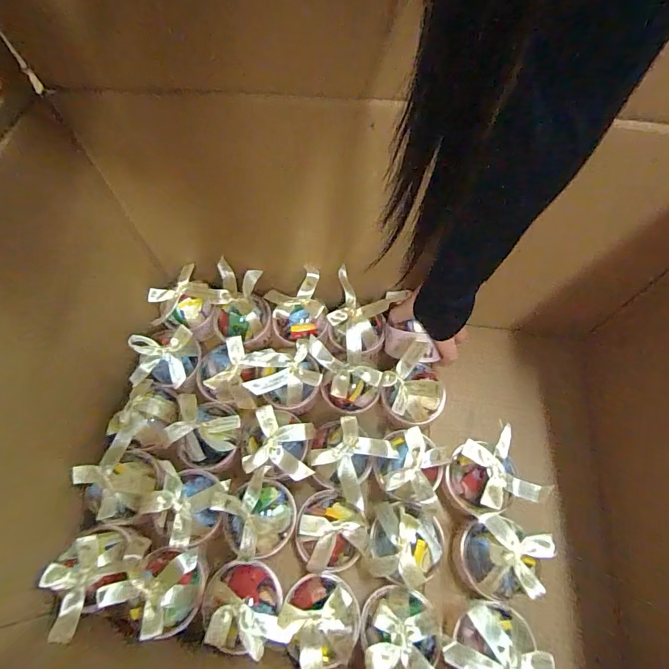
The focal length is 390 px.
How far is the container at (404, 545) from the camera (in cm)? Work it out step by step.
Edges: (416, 506), (393, 582)
Real size ~ 9.1 cm
Size in pixels = sqrt((416 - 393)**2 + (582 - 506)**2) = 79 px
Distance from the camera = focal length * real size / size in pixels = 390 * 9.1 / 79 = 44.9 cm
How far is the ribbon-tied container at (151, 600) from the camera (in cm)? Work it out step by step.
Edges: (96, 593), (203, 593)
Real size ~ 11.1 cm
Size in pixels = 203 - 96 = 107 px
Distance from the camera = focal length * real size / size in pixels = 390 * 11.1 / 107 = 40.5 cm
